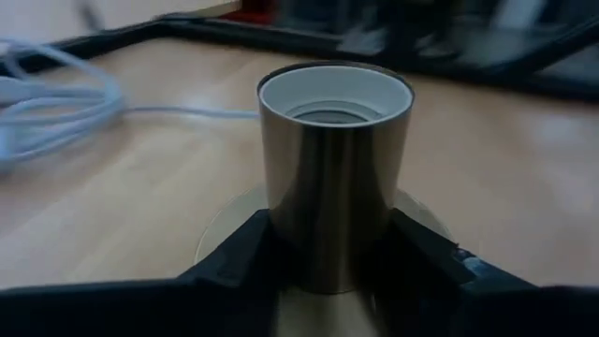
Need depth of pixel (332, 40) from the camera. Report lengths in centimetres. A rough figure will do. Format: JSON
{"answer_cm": 45}
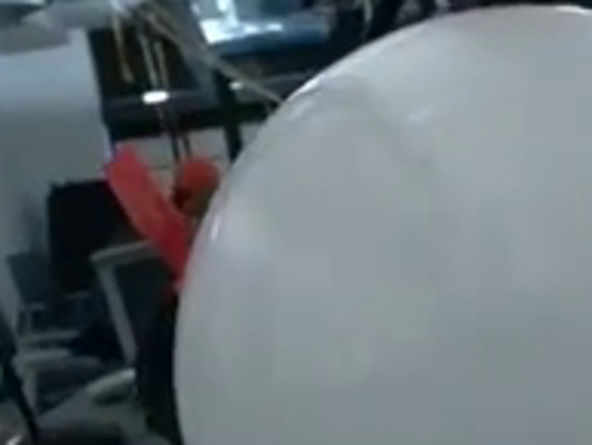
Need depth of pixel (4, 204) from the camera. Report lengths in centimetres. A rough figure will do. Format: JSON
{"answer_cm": 526}
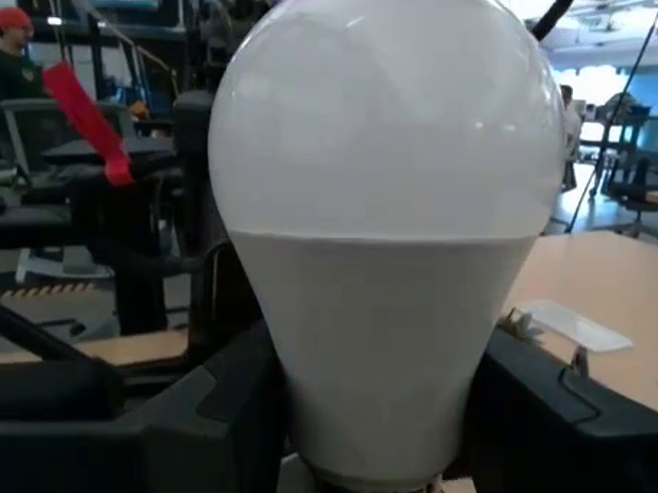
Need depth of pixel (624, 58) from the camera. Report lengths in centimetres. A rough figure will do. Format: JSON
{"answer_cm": 495}
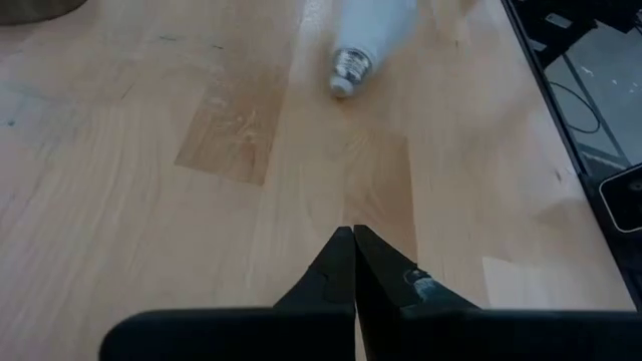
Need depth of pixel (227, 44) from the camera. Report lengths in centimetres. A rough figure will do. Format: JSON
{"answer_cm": 21}
